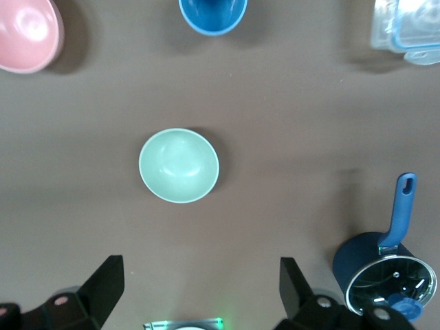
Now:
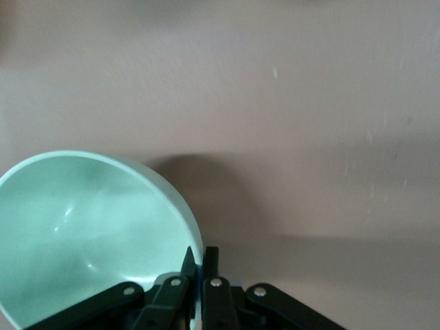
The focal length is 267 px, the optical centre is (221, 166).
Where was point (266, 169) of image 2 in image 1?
[229, 113]
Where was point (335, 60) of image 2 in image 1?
[252, 71]
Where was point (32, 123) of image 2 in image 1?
[110, 99]
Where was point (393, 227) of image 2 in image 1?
[275, 131]
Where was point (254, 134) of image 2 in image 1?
[223, 99]
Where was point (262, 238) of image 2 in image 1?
[229, 142]
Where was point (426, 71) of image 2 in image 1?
[281, 75]
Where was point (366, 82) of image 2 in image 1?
[262, 79]
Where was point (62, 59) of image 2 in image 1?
[129, 67]
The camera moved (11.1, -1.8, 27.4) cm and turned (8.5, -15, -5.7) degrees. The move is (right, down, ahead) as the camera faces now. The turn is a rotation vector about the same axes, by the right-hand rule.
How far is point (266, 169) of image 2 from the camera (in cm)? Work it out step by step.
Match in image 1: (229, 113)
Lens distortion: small
Corrected for the turn = (229, 113) rotated by (-8.5, 15, 5.7) degrees = (304, 157)
Parallax in x = 304 − 266 = 38 px
Pixels from centre = 304 − 221 = 83 px
Depth = (focal length × move right − pixels from centre × move ahead) ÷ parallax = (267 × 11.1 − 83 × 27.4) ÷ 38 = (2963.7 − 2274.2) ÷ 38 = 689.5 ÷ 38 = 18.1 cm
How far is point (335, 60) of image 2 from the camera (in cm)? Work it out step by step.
Match in image 1: (252, 71)
Lens distortion: small
Corrected for the turn = (252, 71) rotated by (-8.5, 15, 5.7) degrees = (332, 116)
Parallax in y = 116 − 60 = 56 px
Pixels from centre = 116 − 166 = -50 px
Depth = (focal length × move down − pixels from centre × move ahead) ÷ parallax = (267 × (-1.8) − (-50) × 27.4) ÷ 56 = (-480.6 − (-1370)) ÷ 56 = 889.4 ÷ 56 = 15.9 cm
